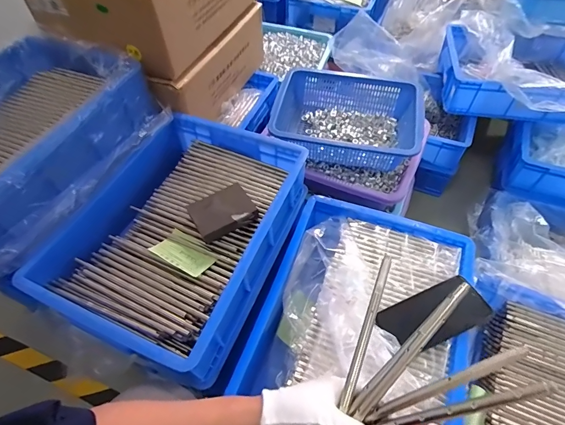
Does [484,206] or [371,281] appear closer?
[371,281]

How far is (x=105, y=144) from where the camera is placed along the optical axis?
56.4cm

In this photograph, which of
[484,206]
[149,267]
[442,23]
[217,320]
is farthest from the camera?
[442,23]

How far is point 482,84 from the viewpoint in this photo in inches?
35.27

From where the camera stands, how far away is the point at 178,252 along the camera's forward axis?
536 mm

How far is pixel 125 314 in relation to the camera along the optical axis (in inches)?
18.62

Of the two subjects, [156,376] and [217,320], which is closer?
[217,320]

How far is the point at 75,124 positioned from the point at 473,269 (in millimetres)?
669

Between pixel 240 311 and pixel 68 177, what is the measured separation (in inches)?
12.92

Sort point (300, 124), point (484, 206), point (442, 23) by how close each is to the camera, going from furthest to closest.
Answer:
point (442, 23) → point (484, 206) → point (300, 124)

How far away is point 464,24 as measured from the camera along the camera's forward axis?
1.029 m

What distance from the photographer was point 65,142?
48.7cm

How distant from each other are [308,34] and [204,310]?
102.0 cm

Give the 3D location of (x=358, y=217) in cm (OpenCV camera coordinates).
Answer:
(14.7, 0.9, 67.4)

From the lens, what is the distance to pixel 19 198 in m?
0.459

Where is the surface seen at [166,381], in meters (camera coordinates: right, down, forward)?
(-0.180, 0.260, 0.532)

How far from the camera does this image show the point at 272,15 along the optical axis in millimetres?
1255

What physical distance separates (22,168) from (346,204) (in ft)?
1.742

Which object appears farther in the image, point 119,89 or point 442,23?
point 442,23

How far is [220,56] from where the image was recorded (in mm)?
750

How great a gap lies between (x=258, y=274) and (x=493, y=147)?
110.4 centimetres

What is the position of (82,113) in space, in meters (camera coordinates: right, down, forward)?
(-0.297, -0.147, 0.501)

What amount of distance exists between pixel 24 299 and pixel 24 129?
1.026ft
